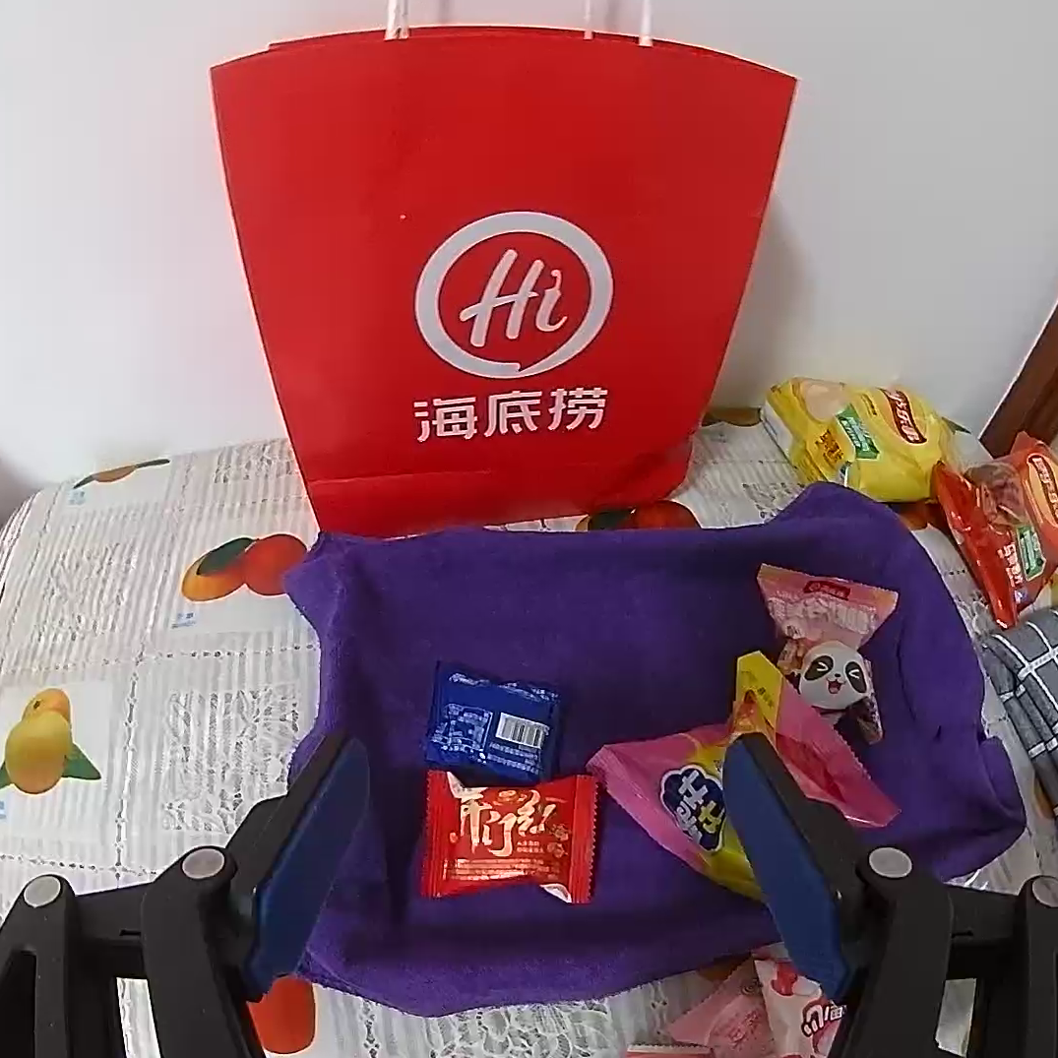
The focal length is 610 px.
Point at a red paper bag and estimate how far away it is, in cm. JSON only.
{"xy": [498, 235], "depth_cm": 21.0}
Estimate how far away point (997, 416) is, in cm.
53.2
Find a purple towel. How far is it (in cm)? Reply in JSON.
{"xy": [635, 627], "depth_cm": 31.6}
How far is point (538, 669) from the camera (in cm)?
29.9
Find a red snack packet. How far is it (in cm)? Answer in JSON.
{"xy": [493, 836], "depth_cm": 23.1}
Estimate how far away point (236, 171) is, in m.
0.162
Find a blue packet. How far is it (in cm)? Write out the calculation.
Location: (493, 728)
Endpoints: (431, 715), (557, 737)
Apparent size = √((557 - 431)² + (737 - 715)²) = 128 px
True size ≈ 5.8 cm
Distance = focal length × true size / apparent size = 610 × 5.8 / 128 = 27.6 cm
